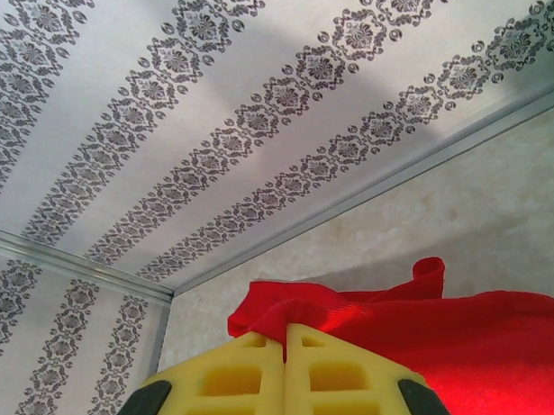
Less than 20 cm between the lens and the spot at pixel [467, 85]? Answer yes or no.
no
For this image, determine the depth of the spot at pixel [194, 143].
54.9 cm
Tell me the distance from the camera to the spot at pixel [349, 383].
7.2 cm
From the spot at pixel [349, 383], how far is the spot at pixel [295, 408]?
1.9 cm
